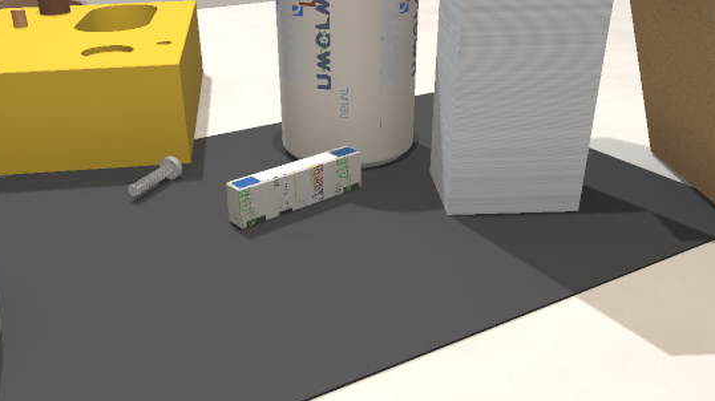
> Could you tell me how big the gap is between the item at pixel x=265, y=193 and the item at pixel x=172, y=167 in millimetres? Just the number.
52
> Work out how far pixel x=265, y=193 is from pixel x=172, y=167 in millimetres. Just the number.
73
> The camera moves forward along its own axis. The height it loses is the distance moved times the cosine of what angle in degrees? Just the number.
65
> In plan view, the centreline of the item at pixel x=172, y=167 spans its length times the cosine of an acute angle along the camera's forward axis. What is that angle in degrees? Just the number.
22
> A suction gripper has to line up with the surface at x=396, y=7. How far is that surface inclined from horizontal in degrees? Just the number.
90
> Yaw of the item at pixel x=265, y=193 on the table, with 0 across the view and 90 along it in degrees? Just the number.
41
